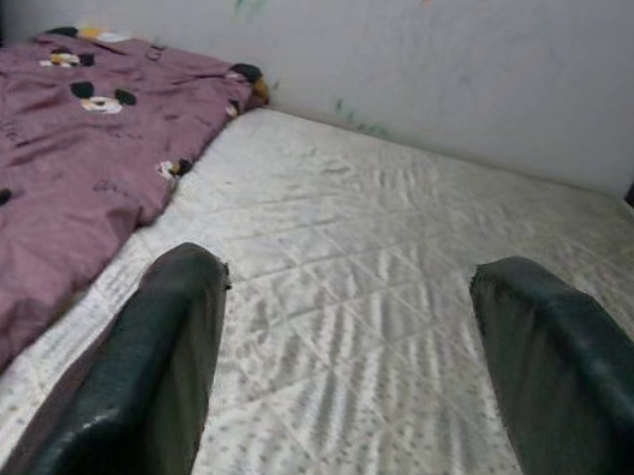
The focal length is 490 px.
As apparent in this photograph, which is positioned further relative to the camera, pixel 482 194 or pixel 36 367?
pixel 482 194

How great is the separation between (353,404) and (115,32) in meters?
1.211

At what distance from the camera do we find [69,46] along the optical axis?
1.225 m

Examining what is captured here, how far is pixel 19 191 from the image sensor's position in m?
0.735

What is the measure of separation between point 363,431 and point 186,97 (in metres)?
0.926

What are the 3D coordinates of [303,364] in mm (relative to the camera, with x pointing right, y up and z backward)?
(-16, -152, -582)

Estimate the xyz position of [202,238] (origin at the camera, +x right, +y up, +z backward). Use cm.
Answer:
(-17.8, -0.2, -76.2)

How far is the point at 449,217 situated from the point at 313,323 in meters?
0.493

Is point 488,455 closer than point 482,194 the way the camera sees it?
Yes

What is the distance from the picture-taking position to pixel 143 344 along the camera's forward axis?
64 mm

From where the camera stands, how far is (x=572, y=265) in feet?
3.165

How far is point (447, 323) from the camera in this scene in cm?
71.3

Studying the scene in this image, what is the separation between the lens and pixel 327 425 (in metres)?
0.515

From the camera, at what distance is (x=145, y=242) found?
0.720 metres

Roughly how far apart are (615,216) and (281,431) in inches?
43.76

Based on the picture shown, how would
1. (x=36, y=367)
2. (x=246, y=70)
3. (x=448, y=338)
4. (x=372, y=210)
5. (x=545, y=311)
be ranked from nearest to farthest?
(x=545, y=311)
(x=36, y=367)
(x=448, y=338)
(x=372, y=210)
(x=246, y=70)

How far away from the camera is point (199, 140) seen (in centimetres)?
103.5

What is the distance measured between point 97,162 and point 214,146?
274mm

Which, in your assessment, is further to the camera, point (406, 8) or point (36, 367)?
point (406, 8)

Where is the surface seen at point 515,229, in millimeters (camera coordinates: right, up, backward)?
(423, 15, -1049)

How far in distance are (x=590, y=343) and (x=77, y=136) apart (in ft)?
3.234

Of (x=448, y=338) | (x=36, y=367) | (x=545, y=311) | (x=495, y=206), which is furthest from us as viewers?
(x=495, y=206)

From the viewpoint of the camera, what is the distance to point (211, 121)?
44.38 inches
